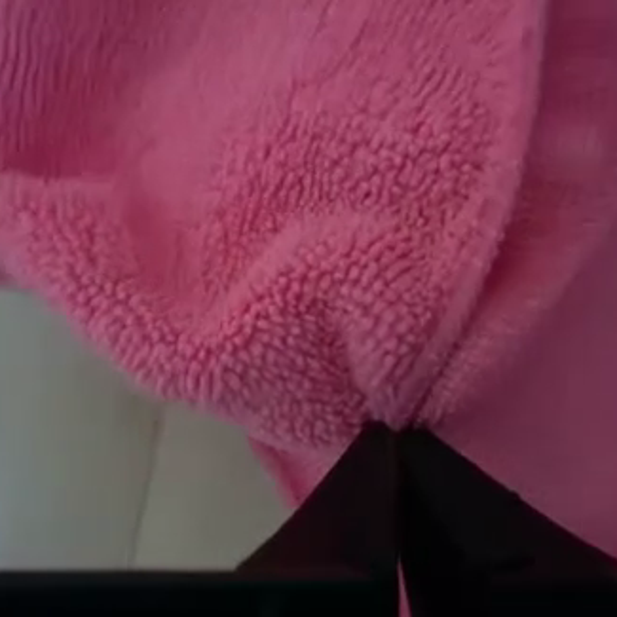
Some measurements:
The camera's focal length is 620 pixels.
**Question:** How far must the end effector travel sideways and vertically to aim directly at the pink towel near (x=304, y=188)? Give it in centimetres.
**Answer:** About 1.7 centimeters left and 4.4 centimeters up.

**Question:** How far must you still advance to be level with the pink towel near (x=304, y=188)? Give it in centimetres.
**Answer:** 1.5 centimeters.

